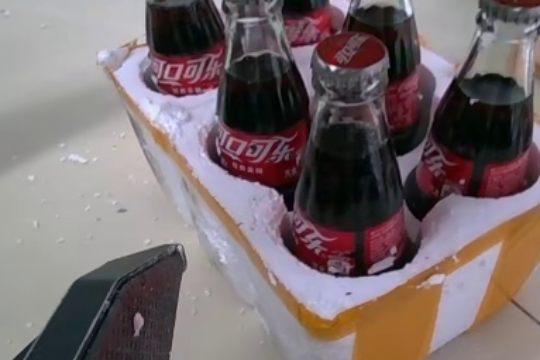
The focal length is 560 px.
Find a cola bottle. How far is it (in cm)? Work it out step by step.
Position in the image: (477, 148)
Opposite edges: (448, 90), (531, 124)
Apparent span = √((531 - 448)² + (124 - 90)²) = 90 px
Real span ≈ 4.1 cm
Depth = focal length · real span / apparent span = 560 · 4.1 / 90 = 25.5 cm
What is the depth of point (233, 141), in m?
0.28
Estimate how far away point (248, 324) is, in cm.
33.5
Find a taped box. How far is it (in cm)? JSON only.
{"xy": [351, 333], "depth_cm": 23.2}
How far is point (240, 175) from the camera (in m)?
0.28
